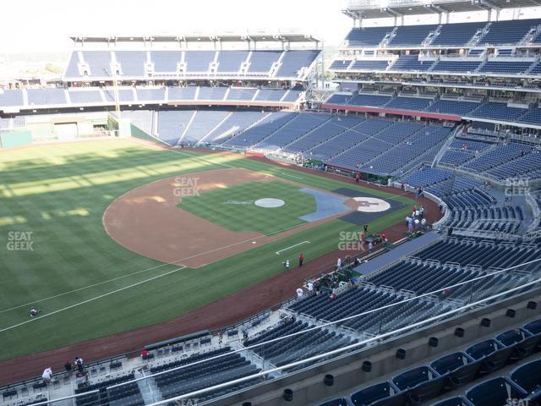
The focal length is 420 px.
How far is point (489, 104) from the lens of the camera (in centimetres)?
4969

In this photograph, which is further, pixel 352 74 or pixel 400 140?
pixel 352 74

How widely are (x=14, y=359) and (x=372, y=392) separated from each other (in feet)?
55.5

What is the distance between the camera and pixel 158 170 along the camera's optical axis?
5016cm

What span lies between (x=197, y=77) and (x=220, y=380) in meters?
72.0

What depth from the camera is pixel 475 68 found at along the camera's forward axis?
164 feet

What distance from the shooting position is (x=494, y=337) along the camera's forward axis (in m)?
9.18

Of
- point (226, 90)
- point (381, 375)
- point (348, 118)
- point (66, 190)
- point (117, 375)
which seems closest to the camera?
point (381, 375)

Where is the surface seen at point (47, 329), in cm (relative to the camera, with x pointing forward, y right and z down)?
(2008, -1059, 601)

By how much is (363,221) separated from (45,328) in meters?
23.9

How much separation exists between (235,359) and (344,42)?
6195 centimetres

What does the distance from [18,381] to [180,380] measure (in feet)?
28.8

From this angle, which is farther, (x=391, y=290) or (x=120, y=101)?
(x=120, y=101)

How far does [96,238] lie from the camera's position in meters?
30.5

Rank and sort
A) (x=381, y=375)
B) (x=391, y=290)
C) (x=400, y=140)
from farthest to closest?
1. (x=400, y=140)
2. (x=391, y=290)
3. (x=381, y=375)

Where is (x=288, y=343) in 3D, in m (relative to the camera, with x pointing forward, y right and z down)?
(10.47, 0.45, 3.49)

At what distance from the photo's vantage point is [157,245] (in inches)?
1175

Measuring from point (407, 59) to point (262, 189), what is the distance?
3110 centimetres

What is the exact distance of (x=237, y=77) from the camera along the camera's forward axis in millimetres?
75062

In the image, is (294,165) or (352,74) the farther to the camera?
(352,74)

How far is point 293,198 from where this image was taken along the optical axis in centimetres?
4059

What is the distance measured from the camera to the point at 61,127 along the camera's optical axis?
68.9 m

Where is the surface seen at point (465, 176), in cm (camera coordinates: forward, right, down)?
(4241, 1957, -267)
